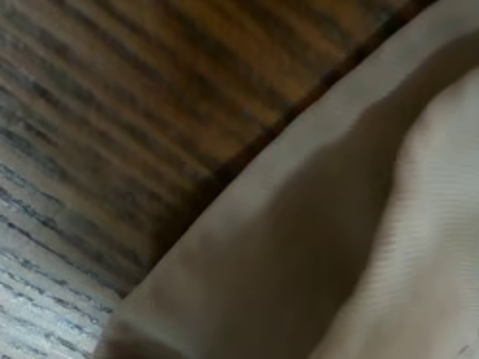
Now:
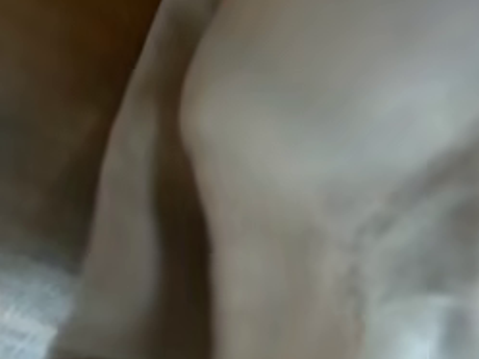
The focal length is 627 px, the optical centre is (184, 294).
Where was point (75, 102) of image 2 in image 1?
moved
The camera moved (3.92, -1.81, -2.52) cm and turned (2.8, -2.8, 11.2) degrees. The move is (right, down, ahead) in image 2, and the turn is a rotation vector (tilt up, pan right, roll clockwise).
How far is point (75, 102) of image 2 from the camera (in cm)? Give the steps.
Same point in image 1: it moved, so can't triangulate
Estimated depth ≈ 6.5 cm
